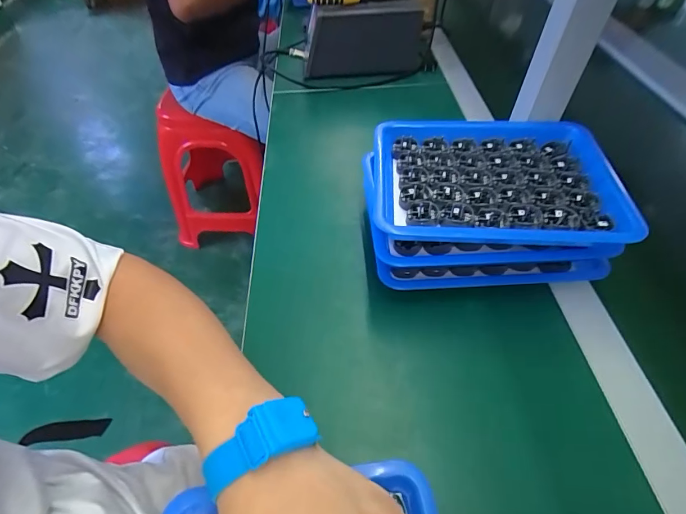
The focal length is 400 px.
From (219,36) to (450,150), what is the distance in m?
0.879

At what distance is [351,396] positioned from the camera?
327 mm

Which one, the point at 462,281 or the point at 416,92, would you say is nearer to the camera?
the point at 462,281

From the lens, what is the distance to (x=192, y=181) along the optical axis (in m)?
1.735

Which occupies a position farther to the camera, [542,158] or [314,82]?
[314,82]

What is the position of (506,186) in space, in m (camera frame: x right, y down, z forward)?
(0.153, -0.066, 0.378)

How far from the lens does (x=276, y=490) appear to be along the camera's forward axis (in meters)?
0.191

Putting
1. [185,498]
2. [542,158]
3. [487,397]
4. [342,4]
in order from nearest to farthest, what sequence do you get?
[185,498] → [487,397] → [542,158] → [342,4]

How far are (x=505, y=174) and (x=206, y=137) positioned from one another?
1.021 m

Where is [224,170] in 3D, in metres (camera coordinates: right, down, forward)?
(-0.584, -0.424, 1.926)

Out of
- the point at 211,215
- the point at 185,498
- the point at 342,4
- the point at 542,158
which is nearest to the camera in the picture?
the point at 185,498

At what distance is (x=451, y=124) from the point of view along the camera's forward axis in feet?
1.414

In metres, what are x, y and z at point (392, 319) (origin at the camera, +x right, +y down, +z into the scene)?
(0.045, 0.058, 0.366)

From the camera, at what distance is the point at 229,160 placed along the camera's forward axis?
188.8 cm

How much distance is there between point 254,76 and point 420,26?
53.7cm

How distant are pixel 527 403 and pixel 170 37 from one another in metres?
1.148

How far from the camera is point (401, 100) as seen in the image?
710mm

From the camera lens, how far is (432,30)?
769mm

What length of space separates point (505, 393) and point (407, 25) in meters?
0.606

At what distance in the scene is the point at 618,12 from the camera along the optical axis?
4.500ft

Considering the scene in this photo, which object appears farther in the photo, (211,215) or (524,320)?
(211,215)

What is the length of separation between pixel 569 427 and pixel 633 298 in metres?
0.869

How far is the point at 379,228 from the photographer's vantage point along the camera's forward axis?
1.073 ft
